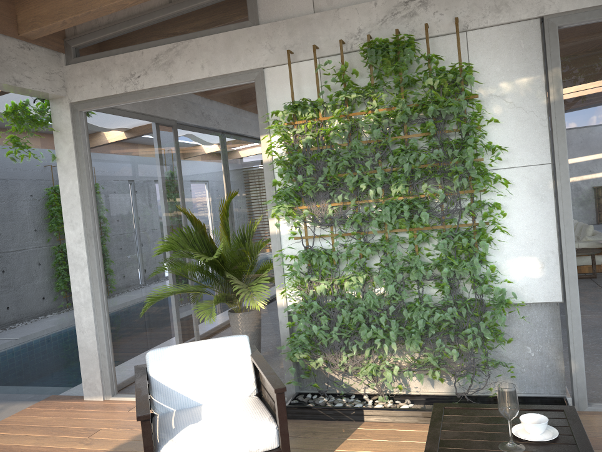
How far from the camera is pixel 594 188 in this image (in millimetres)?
3677

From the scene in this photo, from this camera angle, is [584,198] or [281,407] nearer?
[281,407]

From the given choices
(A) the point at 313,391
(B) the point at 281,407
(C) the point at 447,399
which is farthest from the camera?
(A) the point at 313,391

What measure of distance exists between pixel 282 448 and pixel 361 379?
4.47 ft

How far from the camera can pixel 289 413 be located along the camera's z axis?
4.10 m

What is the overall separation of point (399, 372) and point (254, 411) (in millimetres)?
1411

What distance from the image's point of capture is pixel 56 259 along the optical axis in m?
10.2

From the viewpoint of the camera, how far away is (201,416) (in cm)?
322

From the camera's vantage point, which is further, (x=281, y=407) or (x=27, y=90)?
(x=27, y=90)

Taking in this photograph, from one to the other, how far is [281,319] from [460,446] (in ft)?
6.69

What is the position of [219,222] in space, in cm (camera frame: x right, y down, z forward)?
(-67, -3, 452)

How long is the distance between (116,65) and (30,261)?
6.39 metres

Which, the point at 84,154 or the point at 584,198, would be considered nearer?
the point at 584,198

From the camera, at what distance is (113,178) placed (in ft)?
15.7

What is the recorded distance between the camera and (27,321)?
31.5ft

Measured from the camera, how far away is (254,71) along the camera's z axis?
4.29 m

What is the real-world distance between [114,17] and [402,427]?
398cm

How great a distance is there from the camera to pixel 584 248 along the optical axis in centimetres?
372

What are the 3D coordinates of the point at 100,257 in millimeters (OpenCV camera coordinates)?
(-1785, 280, 4900)

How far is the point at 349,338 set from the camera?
13.4 ft

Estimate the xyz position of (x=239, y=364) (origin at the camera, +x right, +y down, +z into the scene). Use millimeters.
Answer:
(-396, 886, 3550)

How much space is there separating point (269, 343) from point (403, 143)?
191 cm

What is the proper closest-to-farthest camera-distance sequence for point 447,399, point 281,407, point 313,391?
point 281,407 < point 447,399 < point 313,391
